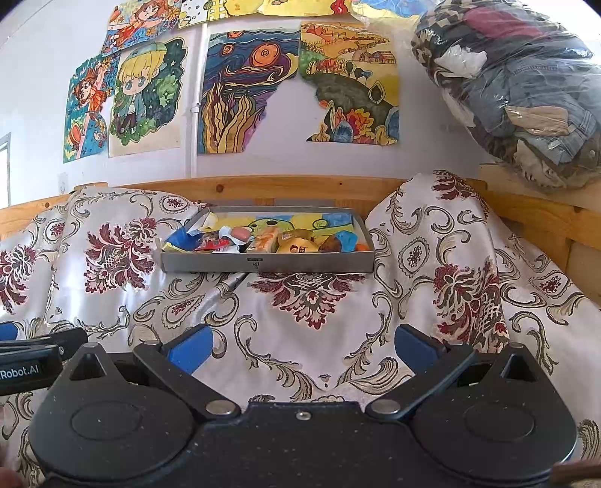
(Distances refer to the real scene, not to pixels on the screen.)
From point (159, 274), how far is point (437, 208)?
491 mm

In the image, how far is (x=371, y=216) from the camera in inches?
21.99

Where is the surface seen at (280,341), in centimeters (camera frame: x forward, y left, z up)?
(34.3, 3.0, -10.4)

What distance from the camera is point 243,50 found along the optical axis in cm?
60.1

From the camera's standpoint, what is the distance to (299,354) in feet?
1.08

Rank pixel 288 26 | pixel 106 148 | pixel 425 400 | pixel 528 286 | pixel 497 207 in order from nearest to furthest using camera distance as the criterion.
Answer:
pixel 425 400
pixel 528 286
pixel 497 207
pixel 288 26
pixel 106 148

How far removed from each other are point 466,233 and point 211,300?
1.240 ft

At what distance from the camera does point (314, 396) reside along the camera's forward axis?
0.25m

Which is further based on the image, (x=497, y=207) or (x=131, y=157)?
(x=131, y=157)

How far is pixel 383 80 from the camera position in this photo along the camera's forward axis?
620 millimetres

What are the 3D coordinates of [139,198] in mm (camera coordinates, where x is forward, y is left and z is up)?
(521, 354, 131)

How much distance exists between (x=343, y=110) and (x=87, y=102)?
84.9cm

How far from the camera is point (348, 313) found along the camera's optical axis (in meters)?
0.36

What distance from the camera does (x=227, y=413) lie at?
50 millimetres

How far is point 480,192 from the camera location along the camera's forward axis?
0.60 m

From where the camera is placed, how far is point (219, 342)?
32.7 centimetres

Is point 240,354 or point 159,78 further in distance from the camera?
point 159,78

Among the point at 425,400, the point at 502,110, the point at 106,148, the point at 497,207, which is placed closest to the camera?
the point at 425,400

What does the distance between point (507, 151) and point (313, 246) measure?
423 mm

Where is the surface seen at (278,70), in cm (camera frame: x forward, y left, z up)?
(61.9, 6.7, 50.0)

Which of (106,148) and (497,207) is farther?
(106,148)

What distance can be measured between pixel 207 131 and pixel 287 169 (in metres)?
0.25

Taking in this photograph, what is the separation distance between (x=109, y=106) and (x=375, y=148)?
2.728ft
